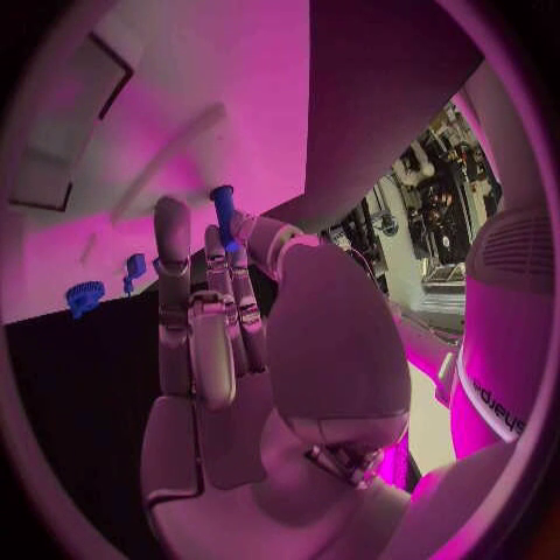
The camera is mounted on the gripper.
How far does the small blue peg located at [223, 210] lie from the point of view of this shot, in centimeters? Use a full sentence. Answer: The range from the camera to the small blue peg located at [223, 210] is 11.5 cm.
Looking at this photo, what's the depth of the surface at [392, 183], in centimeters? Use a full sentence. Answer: From the viewpoint of this photo, the surface at [392, 183] is 202.2 cm away.
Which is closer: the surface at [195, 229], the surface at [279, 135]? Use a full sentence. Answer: For the surface at [195, 229] versus the surface at [279, 135], closer to the camera is the surface at [279, 135].
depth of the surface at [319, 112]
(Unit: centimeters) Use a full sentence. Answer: From the viewpoint of this photo, the surface at [319, 112] is 8.7 cm away.
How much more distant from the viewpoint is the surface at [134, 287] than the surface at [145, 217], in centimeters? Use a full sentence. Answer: From the viewpoint, the surface at [134, 287] is farther than the surface at [145, 217] by approximately 13.4 cm.
